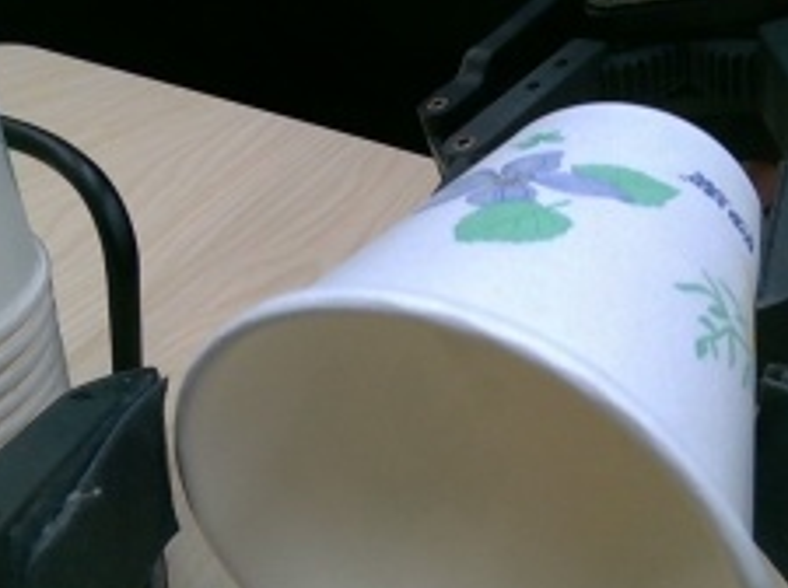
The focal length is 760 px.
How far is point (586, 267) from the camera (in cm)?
6.7
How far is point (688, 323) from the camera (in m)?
0.069
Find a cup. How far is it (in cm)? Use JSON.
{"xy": [464, 418], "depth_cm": 6.3}
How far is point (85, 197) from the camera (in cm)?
15.0
